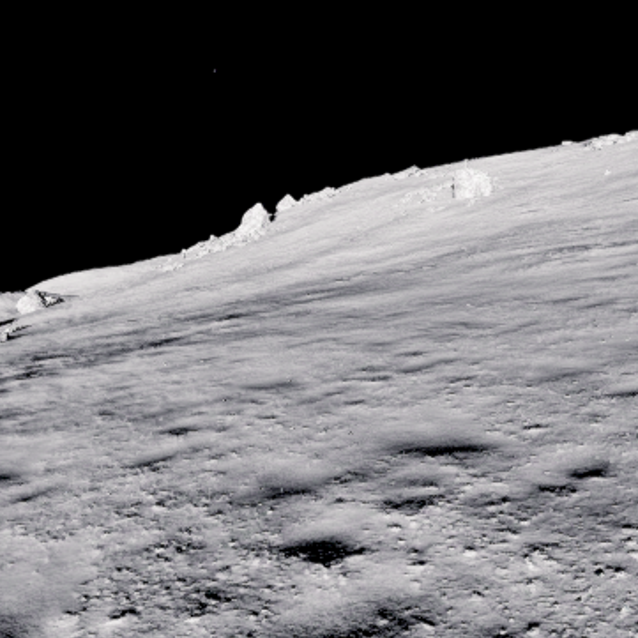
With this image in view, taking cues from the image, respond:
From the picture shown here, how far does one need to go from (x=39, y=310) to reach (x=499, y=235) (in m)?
46.4

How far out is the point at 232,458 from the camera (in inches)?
266

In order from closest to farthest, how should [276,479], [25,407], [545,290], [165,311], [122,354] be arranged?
[276,479] → [25,407] → [545,290] → [122,354] → [165,311]

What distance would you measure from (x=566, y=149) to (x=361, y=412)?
166 ft

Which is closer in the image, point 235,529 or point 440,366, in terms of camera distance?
point 235,529

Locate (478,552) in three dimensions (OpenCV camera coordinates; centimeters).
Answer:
(107, 154, 418)

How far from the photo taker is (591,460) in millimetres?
5183

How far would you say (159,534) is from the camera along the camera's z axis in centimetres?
525

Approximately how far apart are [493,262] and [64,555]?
17.2 m

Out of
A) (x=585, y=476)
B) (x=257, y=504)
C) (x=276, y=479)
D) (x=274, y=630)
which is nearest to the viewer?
(x=274, y=630)

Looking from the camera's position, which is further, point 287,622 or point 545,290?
point 545,290

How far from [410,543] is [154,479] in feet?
10.7

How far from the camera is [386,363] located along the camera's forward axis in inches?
384

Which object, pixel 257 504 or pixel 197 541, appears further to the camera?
pixel 257 504

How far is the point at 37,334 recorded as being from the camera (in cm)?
3294

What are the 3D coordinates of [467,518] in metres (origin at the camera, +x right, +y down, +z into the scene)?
(1.11, 1.47, 4.62)

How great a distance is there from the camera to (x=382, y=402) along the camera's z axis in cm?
779

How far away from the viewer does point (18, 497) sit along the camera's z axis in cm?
676

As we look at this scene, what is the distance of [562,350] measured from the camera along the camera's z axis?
28.2 ft

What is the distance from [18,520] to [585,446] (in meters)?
5.62

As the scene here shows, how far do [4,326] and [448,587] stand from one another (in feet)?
167

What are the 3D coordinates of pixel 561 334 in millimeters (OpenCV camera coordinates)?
(3907, 193, 9451)

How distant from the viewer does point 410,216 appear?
41270 mm
